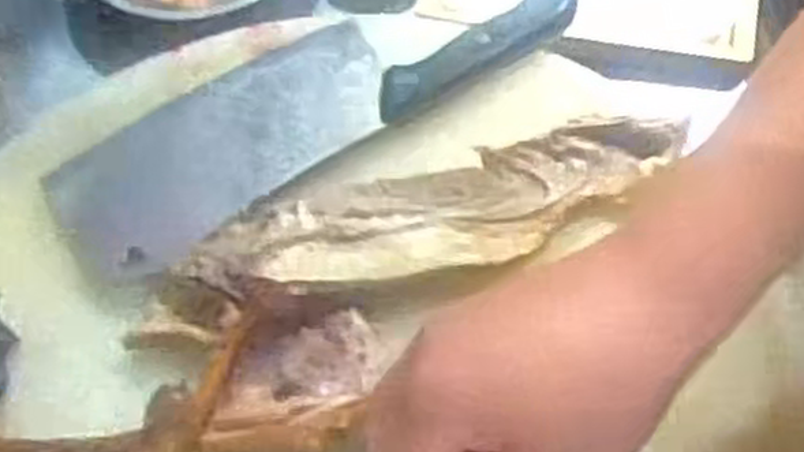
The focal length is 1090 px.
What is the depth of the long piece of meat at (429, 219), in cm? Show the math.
Edges: (180, 278), (681, 146)
Actual span ≈ 24.7 cm
Apparent span = sqrt((681 - 180)^2 + (278 - 146)^2) = 518 px
Distance from the camera = focal length * actual span / apparent span = 1090 * 24.7 / 518 = 52.0 cm
